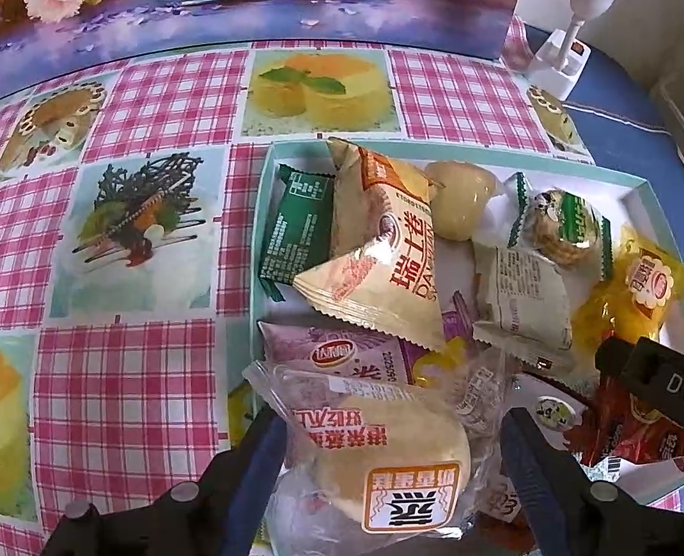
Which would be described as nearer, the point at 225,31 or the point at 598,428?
the point at 598,428

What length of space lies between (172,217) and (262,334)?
0.365 ft

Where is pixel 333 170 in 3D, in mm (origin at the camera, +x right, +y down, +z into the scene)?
(-6, -63, 225)

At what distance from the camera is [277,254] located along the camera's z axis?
7.51 inches

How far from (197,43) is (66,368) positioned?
29.4 cm

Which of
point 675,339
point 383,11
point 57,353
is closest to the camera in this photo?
point 57,353

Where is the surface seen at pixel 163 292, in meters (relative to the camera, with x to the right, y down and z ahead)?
(-0.103, 0.007, 0.209)

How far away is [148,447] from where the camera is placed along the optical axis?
0.173 meters

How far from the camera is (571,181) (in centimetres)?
25.4

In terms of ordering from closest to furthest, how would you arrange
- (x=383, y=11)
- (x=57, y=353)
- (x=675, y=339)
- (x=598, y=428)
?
(x=598, y=428) → (x=57, y=353) → (x=675, y=339) → (x=383, y=11)

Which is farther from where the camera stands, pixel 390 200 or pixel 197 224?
pixel 197 224

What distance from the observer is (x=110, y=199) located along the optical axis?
0.765 ft

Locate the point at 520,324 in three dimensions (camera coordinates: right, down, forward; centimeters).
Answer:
(9.0, 2.3, 18.3)

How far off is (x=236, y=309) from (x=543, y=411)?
161 millimetres

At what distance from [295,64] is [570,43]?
0.225 metres

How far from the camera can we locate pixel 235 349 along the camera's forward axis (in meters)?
0.199

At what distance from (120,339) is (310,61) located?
261mm

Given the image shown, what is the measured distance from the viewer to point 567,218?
0.733ft

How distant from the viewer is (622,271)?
19.7 centimetres

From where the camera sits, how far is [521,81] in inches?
12.80

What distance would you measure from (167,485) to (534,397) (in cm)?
18.1

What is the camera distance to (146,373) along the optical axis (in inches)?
7.43

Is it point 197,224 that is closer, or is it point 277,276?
point 277,276
